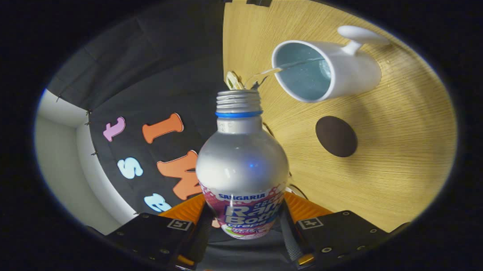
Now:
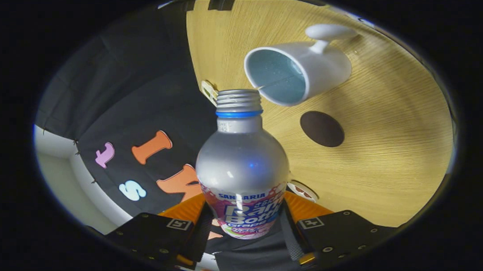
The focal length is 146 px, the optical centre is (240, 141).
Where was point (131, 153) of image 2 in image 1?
[140, 131]
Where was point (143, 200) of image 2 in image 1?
[138, 179]
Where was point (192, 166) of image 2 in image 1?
[196, 155]
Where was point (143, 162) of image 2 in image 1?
[149, 141]
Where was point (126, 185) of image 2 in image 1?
[125, 162]
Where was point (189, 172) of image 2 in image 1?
[192, 159]
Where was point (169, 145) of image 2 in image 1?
[180, 128]
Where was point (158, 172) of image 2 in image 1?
[161, 153]
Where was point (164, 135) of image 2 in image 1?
[178, 118]
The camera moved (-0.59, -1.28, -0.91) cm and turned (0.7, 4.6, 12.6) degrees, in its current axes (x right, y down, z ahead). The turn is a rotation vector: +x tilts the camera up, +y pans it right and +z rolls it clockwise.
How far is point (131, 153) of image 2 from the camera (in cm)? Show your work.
Same point in image 1: (140, 131)
Lens distortion: too large to triangulate
Depth by eye ≈ 61.3 cm
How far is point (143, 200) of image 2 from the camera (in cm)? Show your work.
Same point in image 1: (138, 179)
Lens distortion: too large to triangulate
Depth by eye ≈ 63.3 cm
